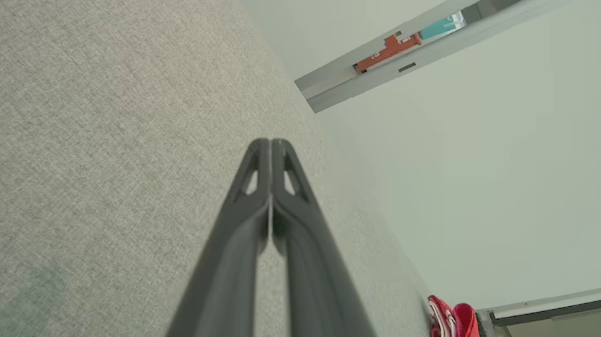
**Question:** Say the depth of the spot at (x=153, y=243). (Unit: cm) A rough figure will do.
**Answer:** The depth is 19cm.

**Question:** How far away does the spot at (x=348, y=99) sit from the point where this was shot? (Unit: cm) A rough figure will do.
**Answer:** Approximately 79cm.

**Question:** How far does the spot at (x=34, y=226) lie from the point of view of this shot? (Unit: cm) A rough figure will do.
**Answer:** It's about 14cm away.

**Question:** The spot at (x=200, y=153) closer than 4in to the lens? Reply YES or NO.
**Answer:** NO

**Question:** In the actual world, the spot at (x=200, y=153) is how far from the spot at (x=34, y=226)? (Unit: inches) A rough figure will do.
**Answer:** Straight line: 4in.

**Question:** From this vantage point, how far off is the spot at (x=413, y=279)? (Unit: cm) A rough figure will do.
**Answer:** Around 63cm.

